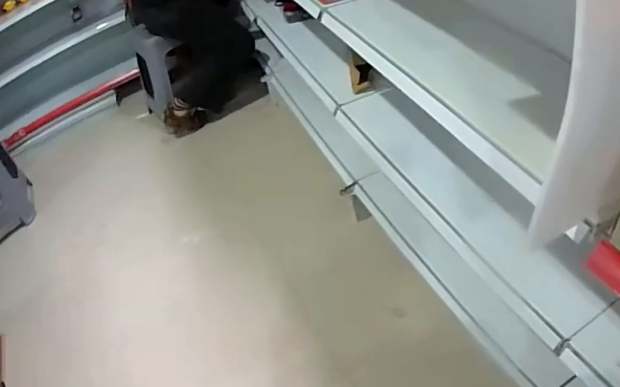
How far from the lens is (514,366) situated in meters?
0.996

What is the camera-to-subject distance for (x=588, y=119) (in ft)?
1.207

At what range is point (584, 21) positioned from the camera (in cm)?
30.2

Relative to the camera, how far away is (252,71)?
2.287 meters

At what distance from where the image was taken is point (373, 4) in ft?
3.682

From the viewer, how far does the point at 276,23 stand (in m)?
1.895

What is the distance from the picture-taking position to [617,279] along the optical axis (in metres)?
0.505
